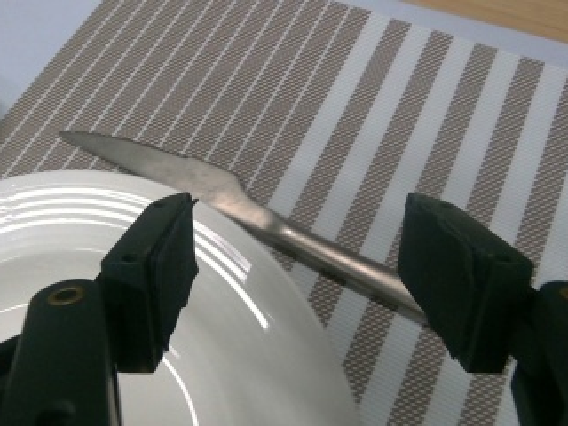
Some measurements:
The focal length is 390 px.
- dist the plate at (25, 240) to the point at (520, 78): 9.1 inches
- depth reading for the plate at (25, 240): 5.5 inches
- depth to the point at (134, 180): 5.6 inches
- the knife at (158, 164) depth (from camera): 7.1 inches
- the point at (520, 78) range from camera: 7.5 inches
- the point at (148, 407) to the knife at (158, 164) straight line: 4.1 inches
